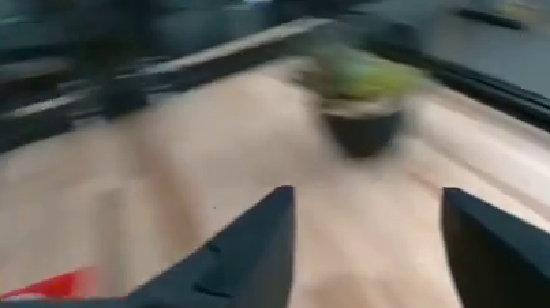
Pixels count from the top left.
How far should the jaws open to grab the potted plant (inches)? Roughly is fine. Answer: 4
Quick one: depth of the potted plant (inches)? Roughly is fine. Answer: 16
